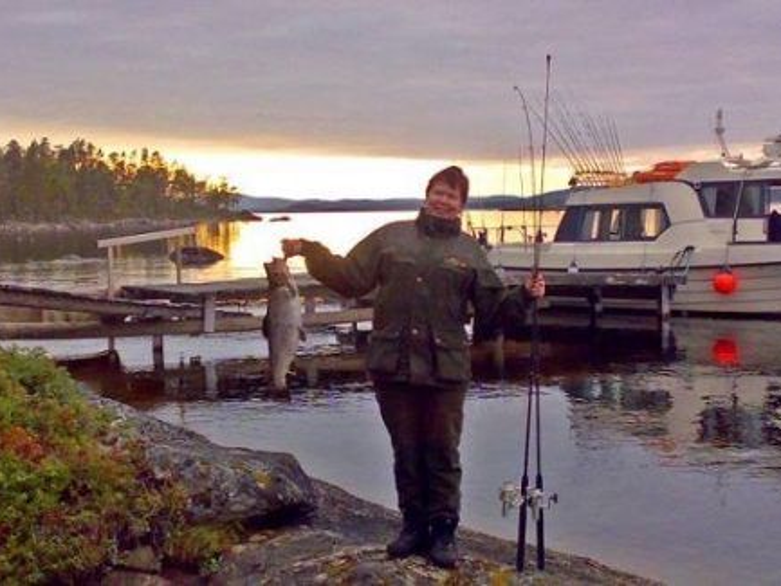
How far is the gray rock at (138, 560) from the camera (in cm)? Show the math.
Edges: (116, 564), (160, 565)
Actual size ~ 22.8 cm
Size in the image = sqrt((160 - 116)**2 + (565 - 564)**2) = 44 px
Focal length ~ 1080 px
Depth = focal length * actual size / size in the image = 1080 * 22.8 / 44 = 559.6 cm
